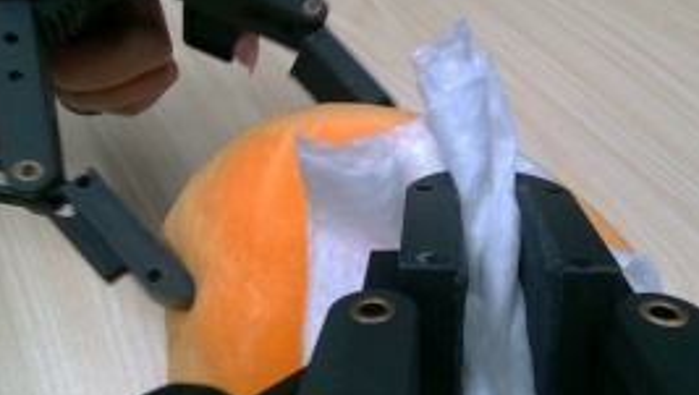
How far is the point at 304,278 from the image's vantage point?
0.368ft

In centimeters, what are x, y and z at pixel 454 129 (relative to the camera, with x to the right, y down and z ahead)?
(2.1, -1.4, 11.2)

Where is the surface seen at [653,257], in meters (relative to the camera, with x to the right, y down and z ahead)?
(0.133, 0.027, 0.235)

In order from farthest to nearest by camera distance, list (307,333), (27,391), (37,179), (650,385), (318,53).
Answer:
1. (27,391)
2. (318,53)
3. (37,179)
4. (307,333)
5. (650,385)

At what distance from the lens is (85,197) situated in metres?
0.140

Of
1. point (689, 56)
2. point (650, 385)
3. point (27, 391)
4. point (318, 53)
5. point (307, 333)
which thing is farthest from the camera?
point (689, 56)

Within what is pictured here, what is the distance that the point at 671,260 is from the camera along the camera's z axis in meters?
0.234

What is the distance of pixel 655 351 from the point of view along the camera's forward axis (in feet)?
0.189

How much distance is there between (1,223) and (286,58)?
161mm

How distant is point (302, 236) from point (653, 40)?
315 millimetres

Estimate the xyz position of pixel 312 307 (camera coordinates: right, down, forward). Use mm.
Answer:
(-6, 20, 106)

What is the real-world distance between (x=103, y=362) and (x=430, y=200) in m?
0.178

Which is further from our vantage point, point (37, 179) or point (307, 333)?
point (37, 179)

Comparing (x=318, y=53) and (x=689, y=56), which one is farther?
(x=689, y=56)

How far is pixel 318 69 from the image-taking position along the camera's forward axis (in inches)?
6.87

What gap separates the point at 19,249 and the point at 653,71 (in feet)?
1.101

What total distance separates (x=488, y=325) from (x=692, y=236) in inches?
8.14

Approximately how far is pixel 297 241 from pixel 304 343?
21 millimetres

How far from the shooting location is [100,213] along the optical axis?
5.51 inches

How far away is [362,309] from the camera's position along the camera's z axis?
7.0cm

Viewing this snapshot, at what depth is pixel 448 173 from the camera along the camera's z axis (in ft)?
0.343

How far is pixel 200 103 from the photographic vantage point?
31.4 cm

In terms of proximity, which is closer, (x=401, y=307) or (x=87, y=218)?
(x=401, y=307)
